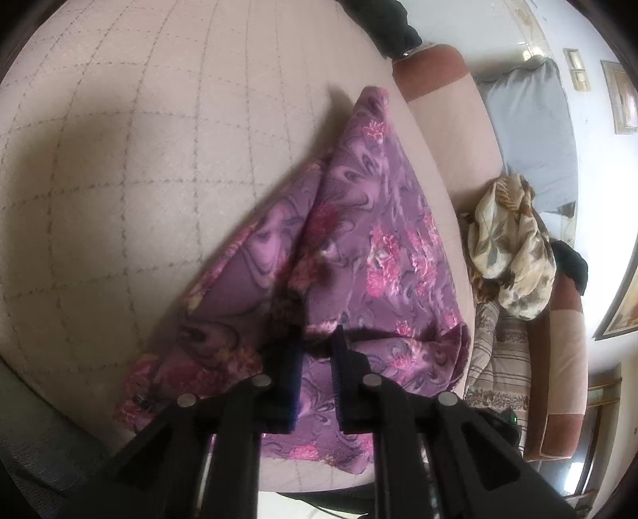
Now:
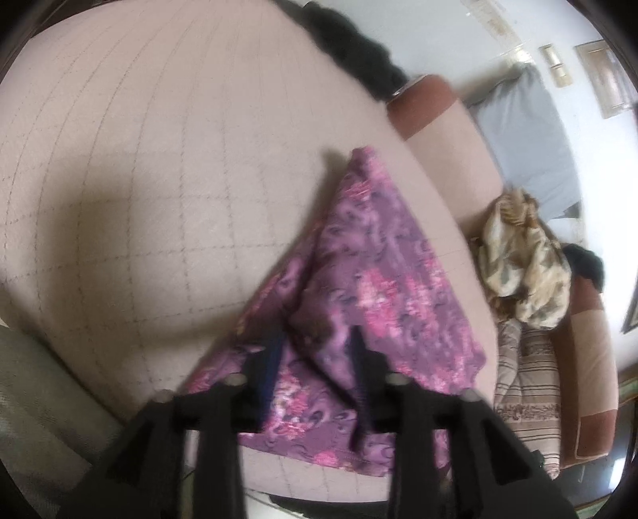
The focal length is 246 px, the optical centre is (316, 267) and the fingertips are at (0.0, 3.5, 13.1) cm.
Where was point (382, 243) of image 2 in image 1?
[390, 194]
